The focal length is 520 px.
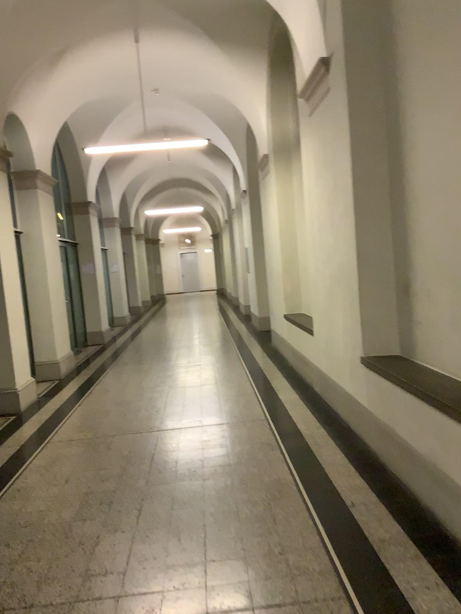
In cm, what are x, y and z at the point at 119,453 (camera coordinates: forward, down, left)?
(424, 119, 90)

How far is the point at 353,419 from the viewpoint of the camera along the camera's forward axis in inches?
172

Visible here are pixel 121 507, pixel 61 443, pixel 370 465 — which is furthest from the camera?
pixel 61 443

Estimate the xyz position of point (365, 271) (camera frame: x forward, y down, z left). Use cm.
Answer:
(387, -27, -101)

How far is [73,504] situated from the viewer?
3.38 m

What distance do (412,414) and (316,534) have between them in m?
0.89

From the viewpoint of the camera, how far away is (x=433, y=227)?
3.11 metres

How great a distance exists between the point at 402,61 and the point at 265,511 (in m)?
2.95

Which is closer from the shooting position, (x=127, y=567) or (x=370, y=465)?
(x=127, y=567)

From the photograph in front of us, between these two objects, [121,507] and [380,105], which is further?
[380,105]

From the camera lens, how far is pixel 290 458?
3866 millimetres

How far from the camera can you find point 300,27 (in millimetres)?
4288

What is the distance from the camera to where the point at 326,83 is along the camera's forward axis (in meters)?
4.18

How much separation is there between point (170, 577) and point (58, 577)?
0.57 m

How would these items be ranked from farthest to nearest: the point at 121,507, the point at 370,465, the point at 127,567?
the point at 370,465 > the point at 121,507 > the point at 127,567

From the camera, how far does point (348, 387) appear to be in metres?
4.39

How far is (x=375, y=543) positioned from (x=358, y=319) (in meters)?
1.72

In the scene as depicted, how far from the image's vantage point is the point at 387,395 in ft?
11.4

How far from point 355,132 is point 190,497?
9.13 feet

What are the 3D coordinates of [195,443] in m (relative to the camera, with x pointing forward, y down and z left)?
(4.32, 1.13, 0.29)

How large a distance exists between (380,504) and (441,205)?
1.77 m

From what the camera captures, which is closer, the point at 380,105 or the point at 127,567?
the point at 127,567

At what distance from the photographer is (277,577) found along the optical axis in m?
2.43
